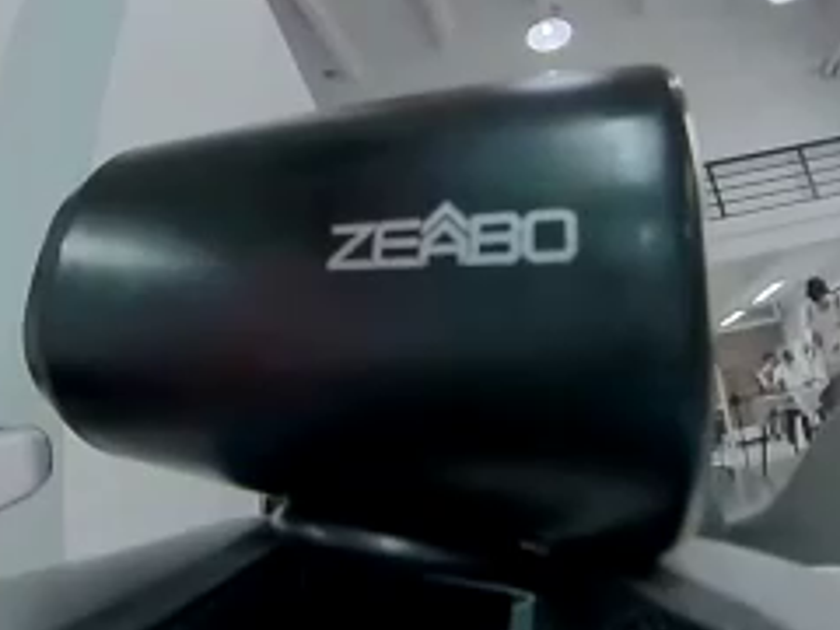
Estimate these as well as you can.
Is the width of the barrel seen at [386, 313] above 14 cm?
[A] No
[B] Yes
A
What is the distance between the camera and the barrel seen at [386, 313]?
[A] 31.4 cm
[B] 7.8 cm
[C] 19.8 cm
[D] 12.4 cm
B
